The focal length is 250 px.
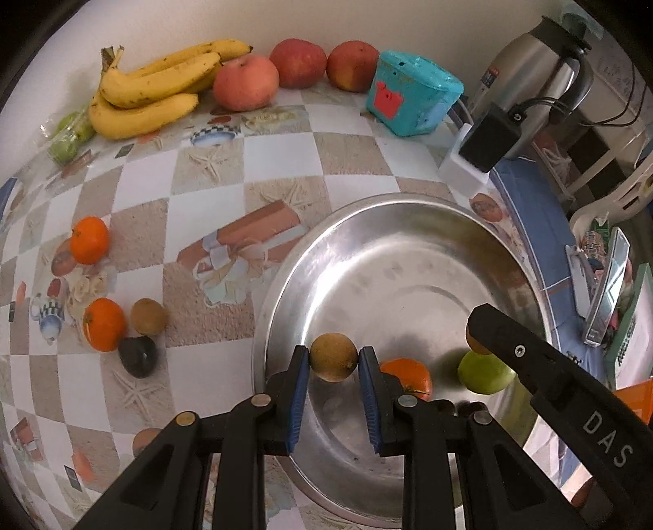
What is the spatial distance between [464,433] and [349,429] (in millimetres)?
94

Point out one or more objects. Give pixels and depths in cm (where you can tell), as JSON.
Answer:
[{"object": "teal box", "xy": [412, 93], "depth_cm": 17.7}, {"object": "kettle", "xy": [543, 56]}, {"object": "checkered tablecloth", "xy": [203, 171], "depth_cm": 17.7}, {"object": "dark fruit", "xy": [138, 356], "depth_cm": 11.4}, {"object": "small brown fruit", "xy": [334, 357], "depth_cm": 11.7}, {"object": "steel bowl", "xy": [391, 253], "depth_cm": 18.0}]

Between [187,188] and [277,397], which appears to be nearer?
[277,397]

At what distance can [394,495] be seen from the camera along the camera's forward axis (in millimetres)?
118

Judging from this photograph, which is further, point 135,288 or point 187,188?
point 187,188

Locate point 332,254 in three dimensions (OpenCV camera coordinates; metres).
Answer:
(0.001, -0.020, 0.155)

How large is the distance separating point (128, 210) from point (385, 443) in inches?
9.43

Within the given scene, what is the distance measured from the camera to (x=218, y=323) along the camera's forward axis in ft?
0.486

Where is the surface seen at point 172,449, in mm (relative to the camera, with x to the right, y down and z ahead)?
(-47, 49, 52)

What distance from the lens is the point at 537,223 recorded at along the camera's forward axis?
243 mm

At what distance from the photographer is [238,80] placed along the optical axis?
16.8 centimetres

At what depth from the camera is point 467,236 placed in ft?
0.587

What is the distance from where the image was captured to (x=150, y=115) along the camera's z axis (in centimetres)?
16.5

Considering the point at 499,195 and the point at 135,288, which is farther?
the point at 499,195

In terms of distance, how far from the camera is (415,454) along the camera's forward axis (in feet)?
0.176

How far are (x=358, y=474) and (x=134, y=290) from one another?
0.200 m

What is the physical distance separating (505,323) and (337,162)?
0.182m

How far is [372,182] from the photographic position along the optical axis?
201mm
